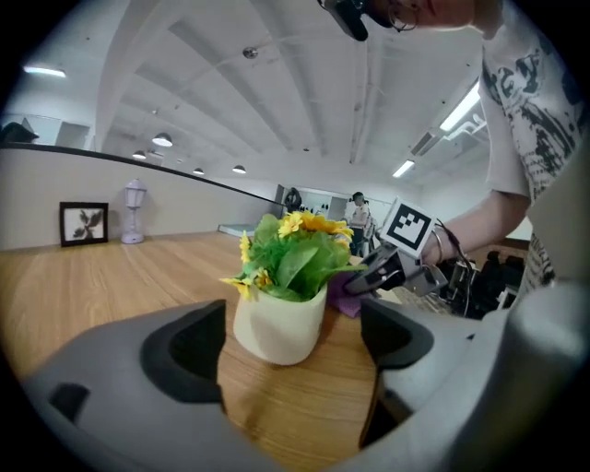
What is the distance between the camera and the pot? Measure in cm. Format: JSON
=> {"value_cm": 11.6}
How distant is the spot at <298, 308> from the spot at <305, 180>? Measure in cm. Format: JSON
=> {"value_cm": 585.9}
